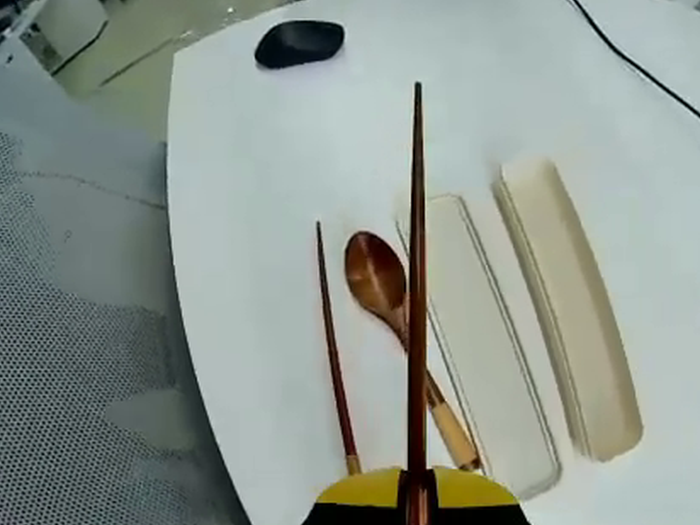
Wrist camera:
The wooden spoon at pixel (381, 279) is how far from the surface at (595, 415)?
189 millimetres.

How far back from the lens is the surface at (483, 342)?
238 millimetres.

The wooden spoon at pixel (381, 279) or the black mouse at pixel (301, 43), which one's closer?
The wooden spoon.

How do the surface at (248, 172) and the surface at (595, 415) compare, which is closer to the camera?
The surface at (595, 415).

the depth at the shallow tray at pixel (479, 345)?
238 millimetres.

